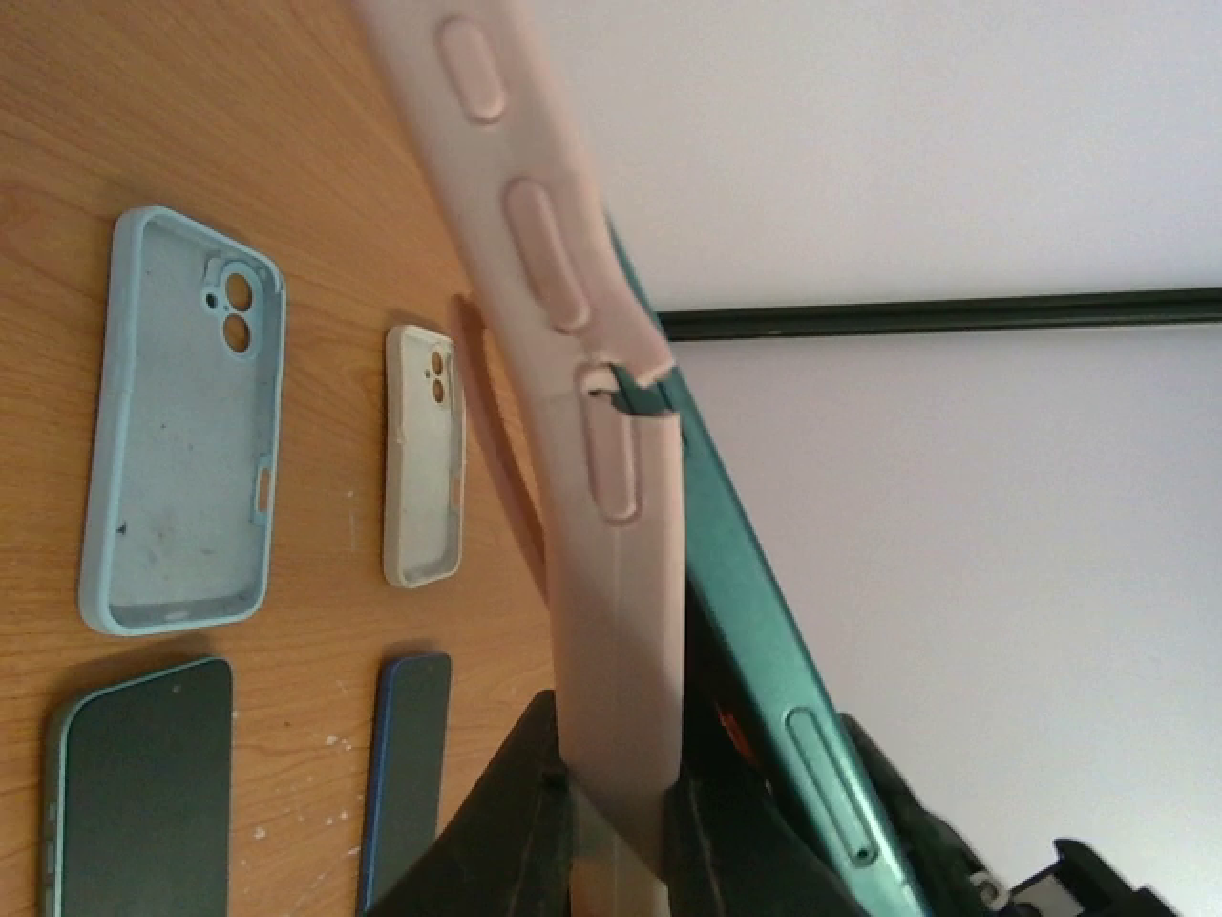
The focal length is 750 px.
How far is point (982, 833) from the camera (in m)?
0.750
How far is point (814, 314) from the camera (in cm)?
86.2
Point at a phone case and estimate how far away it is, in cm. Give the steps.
Position in the image: (188, 405)
Edges: (168, 632), (208, 231)
Size in the image = sqrt((208 - 168)^2 + (632 - 231)^2) = 403 px
True size: about 15.2 cm
Depth = focal length * true size / size in the image = 750 * 15.2 / 403 = 28.3 cm
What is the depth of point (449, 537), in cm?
48.6
